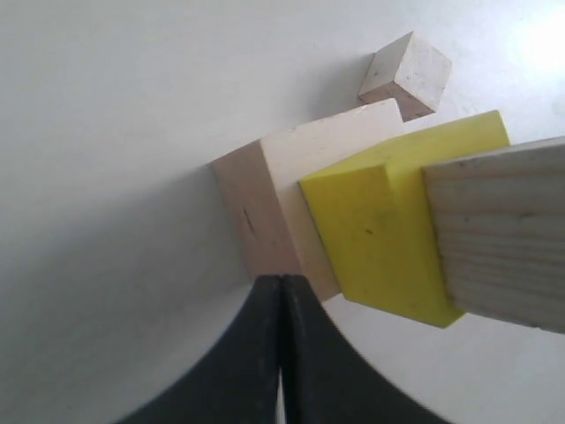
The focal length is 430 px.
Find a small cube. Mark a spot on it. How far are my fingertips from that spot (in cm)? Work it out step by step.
Where the fingertips would meet: at (286, 307), depth ≈ 12.0 cm
Small cube: at (409, 71), depth ≈ 27.7 cm
Forward = object depth - fingertip depth = 27.7 - 12.0 = 15.7 cm
Right of the fingertips ≈ 8.0 cm
Down from the fingertips ≈ -10.9 cm
Straight-line distance = √(forward² + right² + down²) = √(15.7² + 8.0² + (-10.9)²) = 20.7 cm
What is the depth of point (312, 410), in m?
0.061
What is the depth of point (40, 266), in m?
0.220
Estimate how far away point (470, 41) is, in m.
0.355
